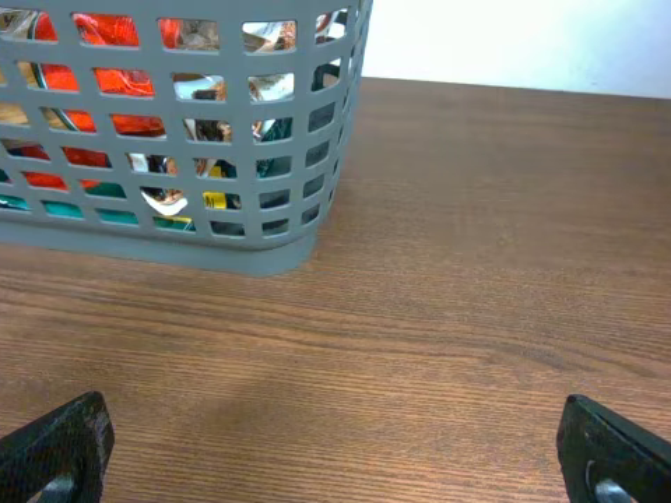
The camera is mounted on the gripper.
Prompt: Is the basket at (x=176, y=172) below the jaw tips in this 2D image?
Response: no

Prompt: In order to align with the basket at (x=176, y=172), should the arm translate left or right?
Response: left

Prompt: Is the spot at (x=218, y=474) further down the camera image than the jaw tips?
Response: yes

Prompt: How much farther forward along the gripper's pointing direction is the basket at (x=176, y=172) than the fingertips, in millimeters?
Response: 169mm

